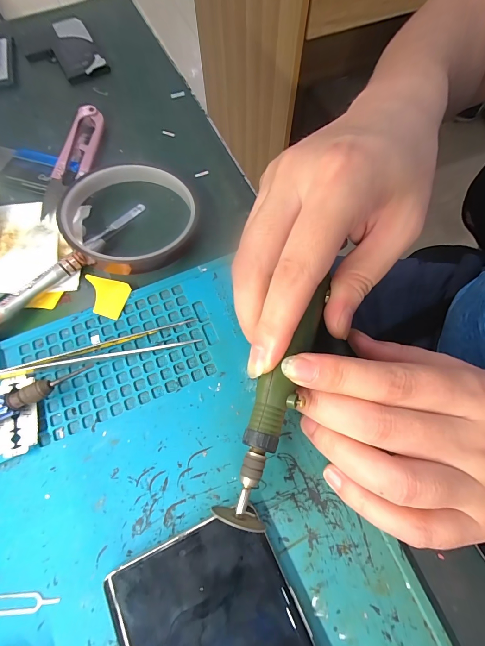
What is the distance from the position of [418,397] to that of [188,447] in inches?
4.44

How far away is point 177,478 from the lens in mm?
138

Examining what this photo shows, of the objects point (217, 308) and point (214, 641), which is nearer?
point (214, 641)

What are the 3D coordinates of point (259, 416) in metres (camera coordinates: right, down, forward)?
(0.008, 0.044, 0.125)

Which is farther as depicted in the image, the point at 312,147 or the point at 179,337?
the point at 179,337

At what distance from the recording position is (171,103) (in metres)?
0.255

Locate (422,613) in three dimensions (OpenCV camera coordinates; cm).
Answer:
(8.1, 13.2, 11.3)

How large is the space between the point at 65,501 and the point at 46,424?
4.2cm

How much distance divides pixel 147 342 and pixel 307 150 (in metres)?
0.127

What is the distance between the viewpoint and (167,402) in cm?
15.5

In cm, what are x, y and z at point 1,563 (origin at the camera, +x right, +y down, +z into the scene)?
(-11.5, 11.7, 12.4)

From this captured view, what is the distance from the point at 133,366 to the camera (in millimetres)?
163

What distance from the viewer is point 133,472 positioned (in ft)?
0.459

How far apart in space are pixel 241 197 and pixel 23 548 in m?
0.240

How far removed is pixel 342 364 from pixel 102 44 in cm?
34.5

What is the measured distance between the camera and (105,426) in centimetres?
15.0

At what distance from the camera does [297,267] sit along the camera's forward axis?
0.119 meters

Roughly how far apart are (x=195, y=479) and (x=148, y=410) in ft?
0.147

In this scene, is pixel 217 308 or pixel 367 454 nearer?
pixel 367 454

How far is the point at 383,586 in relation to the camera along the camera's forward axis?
11.8cm

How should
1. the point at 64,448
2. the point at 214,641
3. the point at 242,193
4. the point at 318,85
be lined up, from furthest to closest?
the point at 318,85 > the point at 242,193 > the point at 64,448 > the point at 214,641

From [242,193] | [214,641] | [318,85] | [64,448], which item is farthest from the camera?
[318,85]

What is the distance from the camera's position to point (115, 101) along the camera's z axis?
0.847 feet
